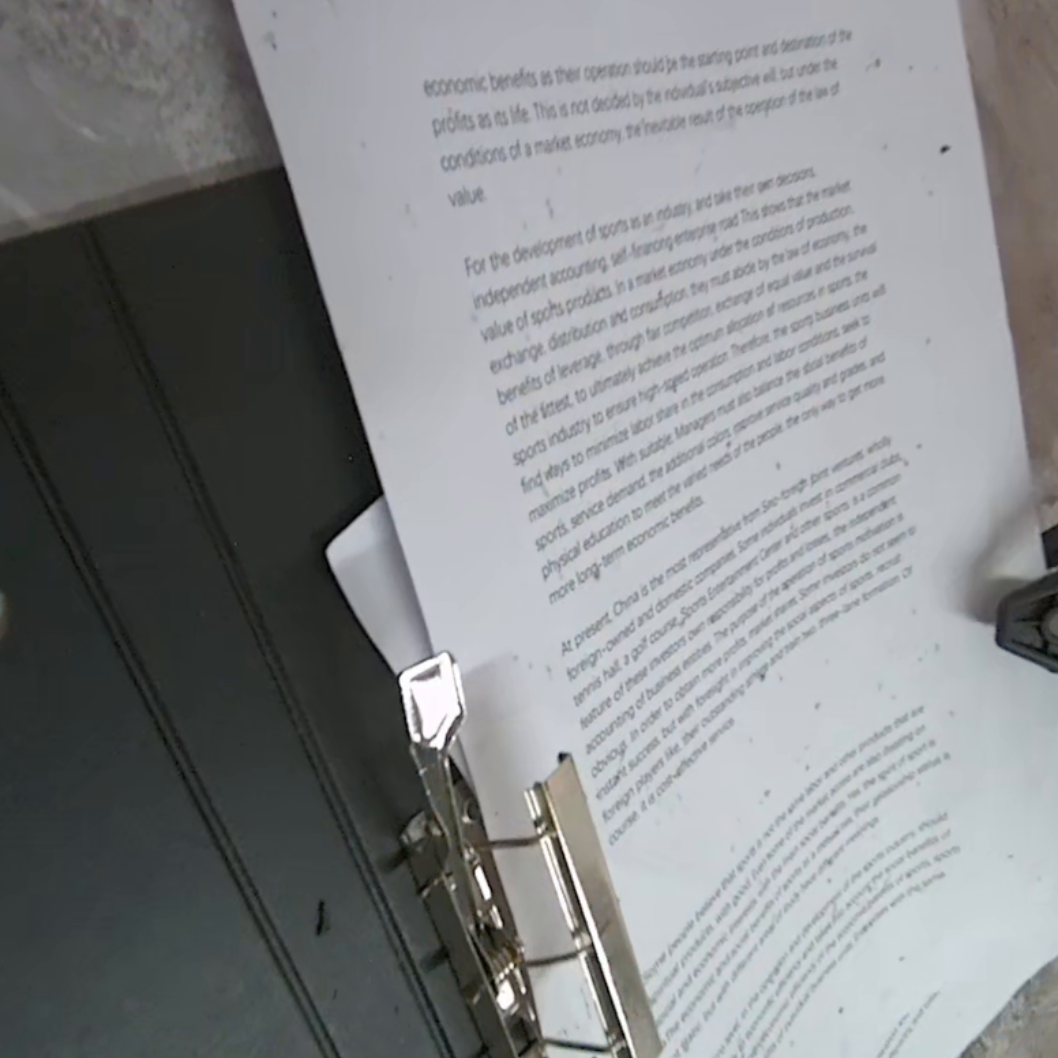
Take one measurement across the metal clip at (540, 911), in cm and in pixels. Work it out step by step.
True span: about 3.6 cm
Edge pixels: (444, 946), (612, 885)
Apparent span = sqrt((612 - 444)^2 + (946 - 885)^2) = 179 px
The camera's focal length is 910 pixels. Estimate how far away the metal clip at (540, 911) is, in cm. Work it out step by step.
Depth = focal length * true span / apparent span = 910 * 3.6 / 179 = 18.3 cm
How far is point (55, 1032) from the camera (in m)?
0.131
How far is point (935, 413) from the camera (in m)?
0.313
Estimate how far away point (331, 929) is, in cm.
16.2
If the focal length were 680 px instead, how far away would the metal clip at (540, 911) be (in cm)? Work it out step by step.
Depth = focal length * true span / apparent span = 680 * 3.6 / 179 = 13.7 cm
